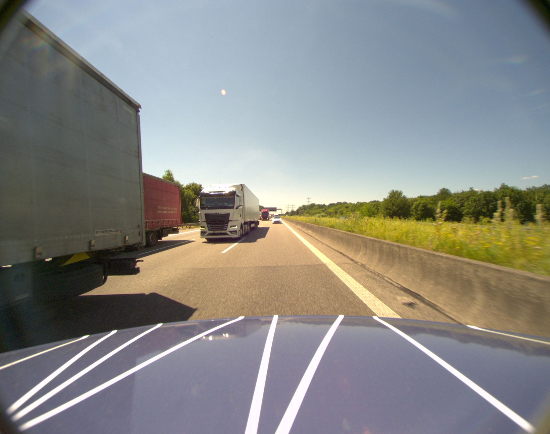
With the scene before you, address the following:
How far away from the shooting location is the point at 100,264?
375 cm

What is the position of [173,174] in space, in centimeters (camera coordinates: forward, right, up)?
(3880, -2059, 899)

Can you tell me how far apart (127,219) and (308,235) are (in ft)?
40.6

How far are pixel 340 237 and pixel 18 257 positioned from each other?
315 inches

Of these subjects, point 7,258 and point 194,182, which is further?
point 194,182

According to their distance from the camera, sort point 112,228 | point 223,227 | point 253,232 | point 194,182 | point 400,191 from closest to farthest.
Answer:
point 112,228 → point 223,227 → point 253,232 → point 194,182 → point 400,191

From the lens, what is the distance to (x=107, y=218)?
10.7ft

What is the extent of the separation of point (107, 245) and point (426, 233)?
309 inches

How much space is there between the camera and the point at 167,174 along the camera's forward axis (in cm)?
3752

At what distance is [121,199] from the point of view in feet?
11.7

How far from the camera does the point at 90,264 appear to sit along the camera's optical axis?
3.41 metres

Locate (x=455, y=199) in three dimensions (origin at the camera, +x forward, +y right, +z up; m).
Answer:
(71.19, 66.19, 7.35)

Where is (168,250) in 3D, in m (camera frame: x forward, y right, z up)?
(10.32, -5.74, -1.66)

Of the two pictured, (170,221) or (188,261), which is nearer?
(188,261)

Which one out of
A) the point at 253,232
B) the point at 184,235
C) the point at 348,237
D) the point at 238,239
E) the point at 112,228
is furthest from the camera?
the point at 253,232

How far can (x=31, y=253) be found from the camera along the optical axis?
7.39 feet

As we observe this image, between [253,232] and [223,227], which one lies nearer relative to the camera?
[223,227]

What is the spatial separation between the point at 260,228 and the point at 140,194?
69.1 feet

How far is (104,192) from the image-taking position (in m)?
3.21

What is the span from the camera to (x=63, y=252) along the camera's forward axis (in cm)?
259

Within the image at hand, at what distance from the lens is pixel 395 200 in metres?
66.7

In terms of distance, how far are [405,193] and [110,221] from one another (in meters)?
79.7

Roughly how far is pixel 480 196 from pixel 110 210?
89.9m
